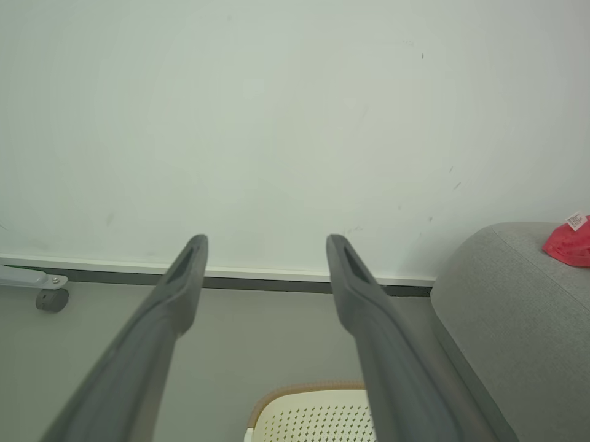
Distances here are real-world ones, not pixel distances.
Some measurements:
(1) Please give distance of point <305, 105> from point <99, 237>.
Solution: 55 cm.
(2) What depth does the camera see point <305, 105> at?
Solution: 59 cm.
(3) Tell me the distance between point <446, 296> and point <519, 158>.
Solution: 36 cm.
